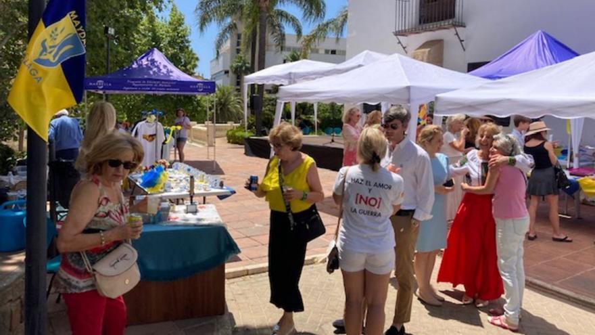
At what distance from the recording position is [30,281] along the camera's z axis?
2387 mm

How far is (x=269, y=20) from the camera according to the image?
92.3 ft

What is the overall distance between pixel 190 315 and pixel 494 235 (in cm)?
266

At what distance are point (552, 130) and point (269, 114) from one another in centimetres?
1765

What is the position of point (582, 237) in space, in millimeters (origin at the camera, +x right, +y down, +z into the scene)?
(3973, 980, 6824)

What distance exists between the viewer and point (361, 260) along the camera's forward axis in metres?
3.05

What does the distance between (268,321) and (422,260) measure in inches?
58.8

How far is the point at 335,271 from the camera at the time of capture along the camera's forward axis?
5.24m

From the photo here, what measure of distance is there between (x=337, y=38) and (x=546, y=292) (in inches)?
1057

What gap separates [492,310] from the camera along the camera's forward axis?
4.24 meters

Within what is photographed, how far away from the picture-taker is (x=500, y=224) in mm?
3936

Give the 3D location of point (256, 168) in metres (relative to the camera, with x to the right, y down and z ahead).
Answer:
(-1.09, 0.04, 13.09)

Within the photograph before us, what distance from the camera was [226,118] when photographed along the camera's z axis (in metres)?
31.4

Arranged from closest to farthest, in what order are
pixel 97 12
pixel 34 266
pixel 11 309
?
pixel 34 266, pixel 11 309, pixel 97 12

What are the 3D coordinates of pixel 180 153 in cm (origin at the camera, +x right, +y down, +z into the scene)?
(-303, -35, 1263)

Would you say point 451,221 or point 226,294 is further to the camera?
point 451,221

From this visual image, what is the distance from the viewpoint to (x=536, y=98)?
561cm

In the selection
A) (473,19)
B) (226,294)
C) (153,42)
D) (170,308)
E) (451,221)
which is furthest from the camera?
(153,42)

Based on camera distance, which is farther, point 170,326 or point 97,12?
point 97,12

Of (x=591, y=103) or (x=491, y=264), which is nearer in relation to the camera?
(x=491, y=264)

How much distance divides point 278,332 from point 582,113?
390 centimetres

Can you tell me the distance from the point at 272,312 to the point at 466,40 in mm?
12240

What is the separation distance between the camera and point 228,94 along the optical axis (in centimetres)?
3145
